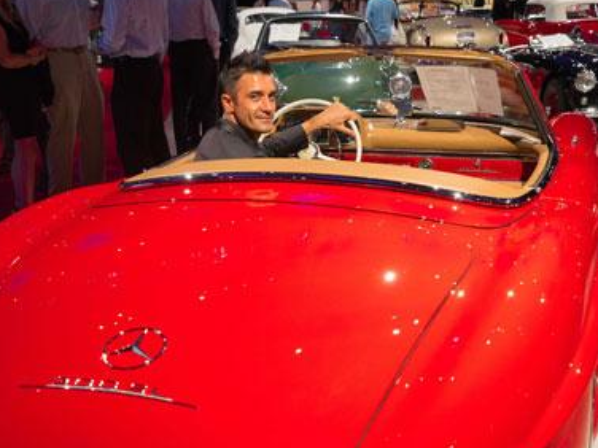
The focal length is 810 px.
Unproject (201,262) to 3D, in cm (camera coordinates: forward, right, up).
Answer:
(206, -25, -10)

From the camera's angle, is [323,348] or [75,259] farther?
[75,259]

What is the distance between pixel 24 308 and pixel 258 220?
64 centimetres

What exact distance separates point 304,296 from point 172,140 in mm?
6684

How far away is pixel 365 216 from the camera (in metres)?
2.23

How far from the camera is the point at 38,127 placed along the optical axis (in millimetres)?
4941

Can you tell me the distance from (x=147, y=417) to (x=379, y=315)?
56 cm

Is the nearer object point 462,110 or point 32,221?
point 32,221

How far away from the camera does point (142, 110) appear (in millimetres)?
5381

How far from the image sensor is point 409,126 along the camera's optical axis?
3.65m

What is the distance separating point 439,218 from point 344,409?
0.81 metres

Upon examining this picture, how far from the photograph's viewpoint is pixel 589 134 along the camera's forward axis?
3597mm

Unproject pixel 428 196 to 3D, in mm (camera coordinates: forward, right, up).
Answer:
(2339, 376, 81)

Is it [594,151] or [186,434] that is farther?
[594,151]

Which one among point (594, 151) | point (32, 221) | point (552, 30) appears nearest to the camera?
point (32, 221)

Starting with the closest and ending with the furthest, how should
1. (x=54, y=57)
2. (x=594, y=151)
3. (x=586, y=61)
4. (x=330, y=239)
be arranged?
1. (x=330, y=239)
2. (x=594, y=151)
3. (x=54, y=57)
4. (x=586, y=61)

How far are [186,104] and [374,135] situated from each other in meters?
3.23

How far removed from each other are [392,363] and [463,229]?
2.07 feet

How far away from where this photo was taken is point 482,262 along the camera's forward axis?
2.06 metres

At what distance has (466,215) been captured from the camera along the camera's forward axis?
227cm

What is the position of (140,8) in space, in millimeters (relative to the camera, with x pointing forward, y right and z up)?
(5135, -992, 1353)

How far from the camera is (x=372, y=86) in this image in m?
4.51

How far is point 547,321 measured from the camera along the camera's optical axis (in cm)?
187
